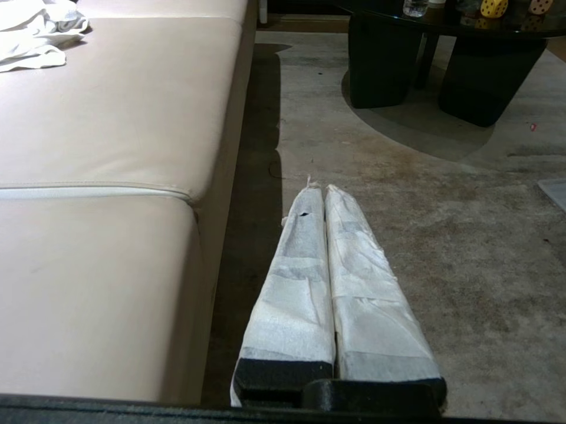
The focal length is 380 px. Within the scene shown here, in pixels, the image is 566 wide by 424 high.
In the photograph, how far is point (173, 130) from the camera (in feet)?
1.98

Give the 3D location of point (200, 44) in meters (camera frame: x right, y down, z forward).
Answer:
(-0.190, -0.385, 0.880)

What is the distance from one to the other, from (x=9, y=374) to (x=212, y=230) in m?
0.33

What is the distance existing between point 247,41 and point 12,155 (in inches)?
32.25

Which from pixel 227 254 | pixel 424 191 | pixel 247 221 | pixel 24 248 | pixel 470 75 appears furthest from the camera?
pixel 470 75

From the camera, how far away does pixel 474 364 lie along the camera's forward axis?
0.78m

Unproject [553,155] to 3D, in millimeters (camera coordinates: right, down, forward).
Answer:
(973, -204, 1351)

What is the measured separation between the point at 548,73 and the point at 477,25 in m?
1.21

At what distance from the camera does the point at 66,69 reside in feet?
2.44

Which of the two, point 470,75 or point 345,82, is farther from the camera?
point 345,82

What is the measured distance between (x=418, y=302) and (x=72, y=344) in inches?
29.59

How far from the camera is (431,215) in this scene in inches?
43.46

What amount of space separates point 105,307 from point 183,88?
0.47 meters

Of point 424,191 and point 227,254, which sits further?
point 424,191

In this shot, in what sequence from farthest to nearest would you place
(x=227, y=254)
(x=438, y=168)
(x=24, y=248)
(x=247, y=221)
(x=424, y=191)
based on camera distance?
(x=438, y=168)
(x=424, y=191)
(x=247, y=221)
(x=227, y=254)
(x=24, y=248)

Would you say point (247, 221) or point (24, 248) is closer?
point (24, 248)

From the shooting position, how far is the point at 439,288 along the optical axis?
2.996ft

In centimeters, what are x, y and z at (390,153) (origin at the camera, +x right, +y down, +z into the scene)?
(37.4, -20.4, 132.8)

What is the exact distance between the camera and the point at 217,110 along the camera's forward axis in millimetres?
672

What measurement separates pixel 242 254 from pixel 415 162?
69.2cm

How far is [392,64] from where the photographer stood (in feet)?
4.68

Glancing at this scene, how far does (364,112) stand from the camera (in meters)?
1.55

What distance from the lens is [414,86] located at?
1708mm
